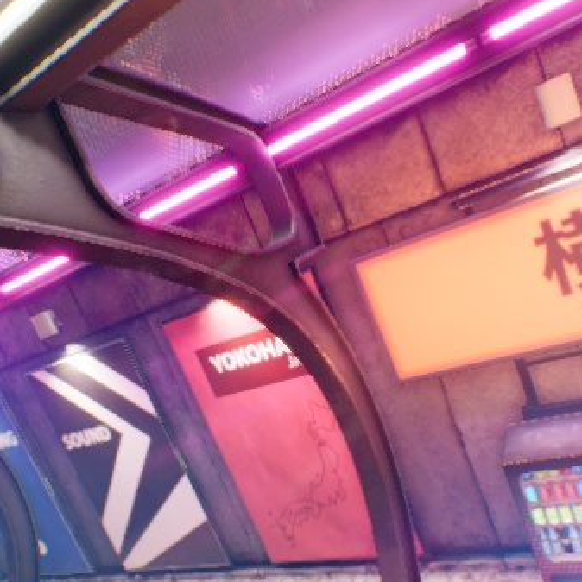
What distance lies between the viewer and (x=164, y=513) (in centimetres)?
947

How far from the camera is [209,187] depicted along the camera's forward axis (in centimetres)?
638

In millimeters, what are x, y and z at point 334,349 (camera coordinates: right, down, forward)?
(457, 657, 5958)

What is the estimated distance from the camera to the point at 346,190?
673cm

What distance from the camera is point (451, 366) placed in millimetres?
6503

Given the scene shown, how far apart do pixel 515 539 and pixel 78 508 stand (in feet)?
26.9

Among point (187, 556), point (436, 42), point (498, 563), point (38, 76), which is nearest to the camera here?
point (38, 76)

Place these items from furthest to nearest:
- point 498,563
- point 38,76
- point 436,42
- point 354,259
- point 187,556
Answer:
point 187,556 > point 498,563 > point 354,259 > point 436,42 > point 38,76

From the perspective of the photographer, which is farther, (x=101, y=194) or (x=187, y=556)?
(x=187, y=556)

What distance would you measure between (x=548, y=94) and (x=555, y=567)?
15.8ft

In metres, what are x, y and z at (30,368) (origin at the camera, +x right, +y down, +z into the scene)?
(-4.87, 1.47, 10.05)

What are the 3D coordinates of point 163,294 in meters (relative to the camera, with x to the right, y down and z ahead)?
(-1.93, 0.08, 8.27)

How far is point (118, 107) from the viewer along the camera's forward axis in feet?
14.0

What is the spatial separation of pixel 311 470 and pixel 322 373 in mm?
2795

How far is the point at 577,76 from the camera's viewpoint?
5542 mm

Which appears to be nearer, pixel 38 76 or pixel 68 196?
pixel 38 76

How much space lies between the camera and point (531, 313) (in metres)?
6.00

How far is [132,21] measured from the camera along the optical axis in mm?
2849

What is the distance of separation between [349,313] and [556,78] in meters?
3.34

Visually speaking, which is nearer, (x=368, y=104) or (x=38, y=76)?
(x=38, y=76)

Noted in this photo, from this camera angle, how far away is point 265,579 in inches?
346

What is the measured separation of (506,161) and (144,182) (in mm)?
4745

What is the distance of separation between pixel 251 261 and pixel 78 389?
5.91m
